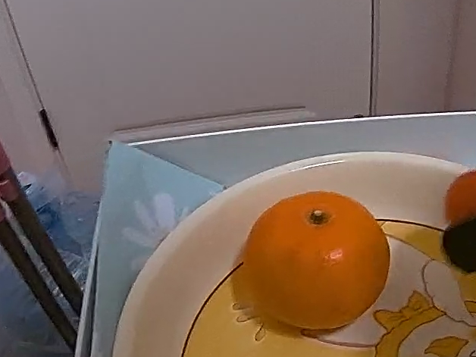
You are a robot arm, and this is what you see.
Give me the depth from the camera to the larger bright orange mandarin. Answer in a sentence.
The larger bright orange mandarin has a depth from the camera of 206mm.

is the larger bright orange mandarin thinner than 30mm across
No

